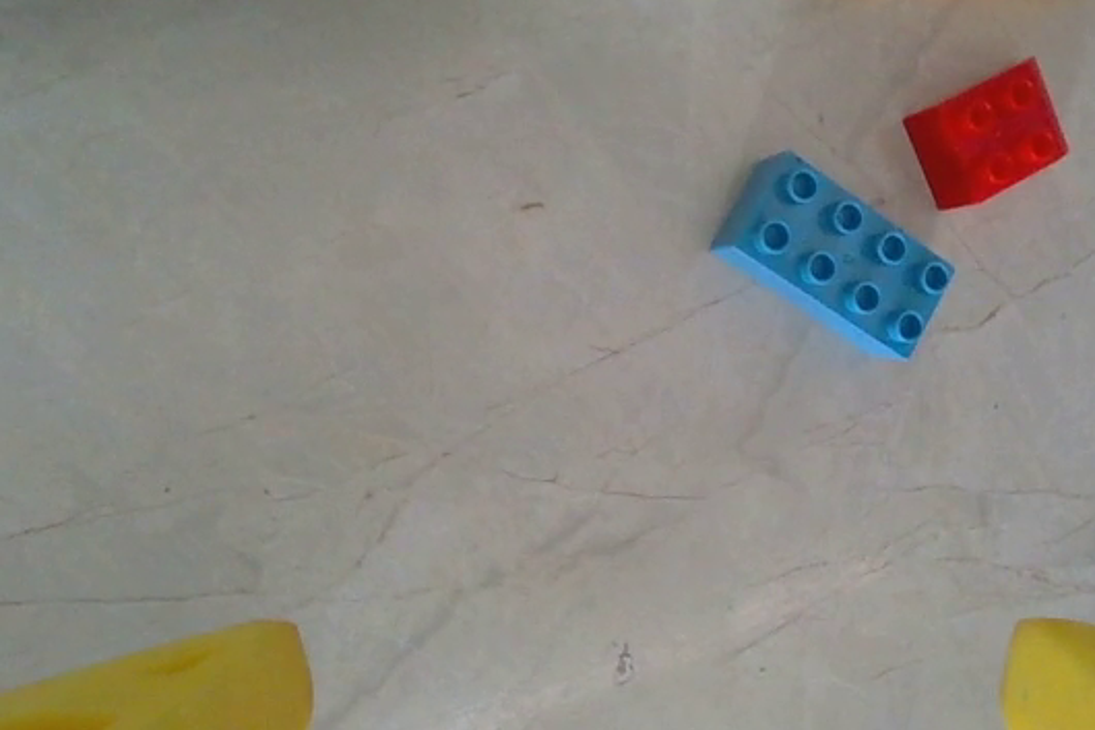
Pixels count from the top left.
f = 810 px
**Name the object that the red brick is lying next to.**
The blue brick.

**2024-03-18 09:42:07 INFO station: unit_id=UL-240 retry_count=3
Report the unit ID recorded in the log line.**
The unit ID is UL-240.

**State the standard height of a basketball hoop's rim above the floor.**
A standard basketball rim is 10 feet (about 3.05 metres) above the floor.

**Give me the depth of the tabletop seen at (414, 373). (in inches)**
8.5

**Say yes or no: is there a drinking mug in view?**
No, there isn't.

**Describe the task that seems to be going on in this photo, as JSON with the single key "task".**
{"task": "picking up or arranging toy building bricks with a gripper"}

